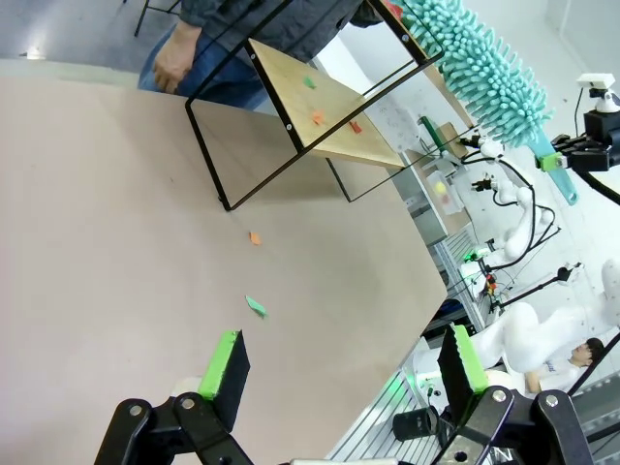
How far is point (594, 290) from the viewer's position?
2.726 m

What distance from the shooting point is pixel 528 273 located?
3.133 m

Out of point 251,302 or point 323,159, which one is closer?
point 251,302

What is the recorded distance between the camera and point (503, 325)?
0.875m

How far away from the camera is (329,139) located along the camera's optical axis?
494 millimetres

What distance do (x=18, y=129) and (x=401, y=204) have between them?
105.9 centimetres

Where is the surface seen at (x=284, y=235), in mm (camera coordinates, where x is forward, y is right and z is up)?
(583, -43, 3)

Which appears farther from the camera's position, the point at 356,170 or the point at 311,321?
the point at 356,170

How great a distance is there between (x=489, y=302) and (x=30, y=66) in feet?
9.815

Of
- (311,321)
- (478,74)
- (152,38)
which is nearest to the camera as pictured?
(478,74)

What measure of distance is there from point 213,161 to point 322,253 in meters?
0.257

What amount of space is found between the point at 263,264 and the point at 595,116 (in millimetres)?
558

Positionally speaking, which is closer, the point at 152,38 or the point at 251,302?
the point at 251,302

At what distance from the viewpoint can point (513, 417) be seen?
84 mm

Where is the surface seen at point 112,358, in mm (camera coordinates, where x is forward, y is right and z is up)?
(286, -189, -116)

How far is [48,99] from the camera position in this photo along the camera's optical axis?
333mm

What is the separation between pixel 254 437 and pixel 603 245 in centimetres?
379.0

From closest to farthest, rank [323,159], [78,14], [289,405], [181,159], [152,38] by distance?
1. [289,405]
2. [181,159]
3. [323,159]
4. [78,14]
5. [152,38]

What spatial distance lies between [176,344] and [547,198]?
3.728 metres

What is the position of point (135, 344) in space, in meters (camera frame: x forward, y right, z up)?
(0.312, -0.175, -0.107)

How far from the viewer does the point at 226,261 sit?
46.1 centimetres

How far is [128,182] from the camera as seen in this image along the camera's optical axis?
15.29 inches

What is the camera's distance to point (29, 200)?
27.6cm
